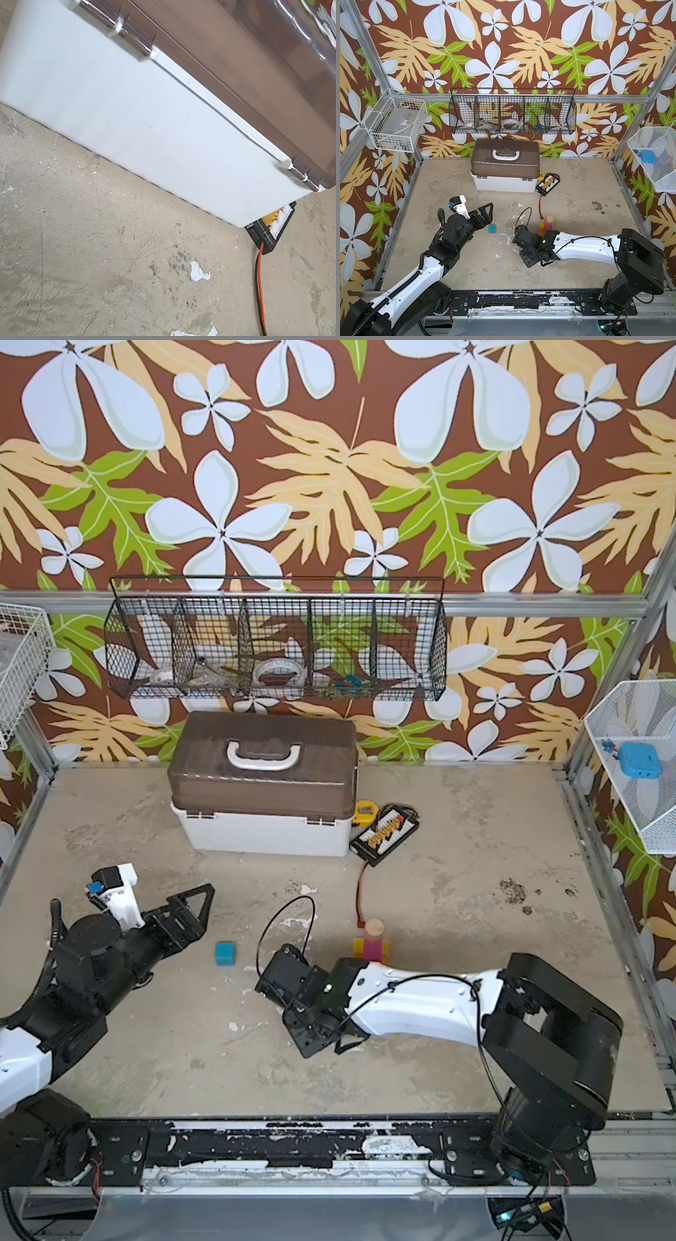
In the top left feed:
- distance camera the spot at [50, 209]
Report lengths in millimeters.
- 283 millimeters
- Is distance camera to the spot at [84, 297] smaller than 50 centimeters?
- yes
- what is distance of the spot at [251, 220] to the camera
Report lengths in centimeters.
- 40.2 centimeters
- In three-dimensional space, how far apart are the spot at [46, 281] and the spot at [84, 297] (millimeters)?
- 31 millimeters
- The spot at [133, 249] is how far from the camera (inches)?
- 12.3 inches
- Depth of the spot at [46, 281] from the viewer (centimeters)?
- 25.3 centimeters
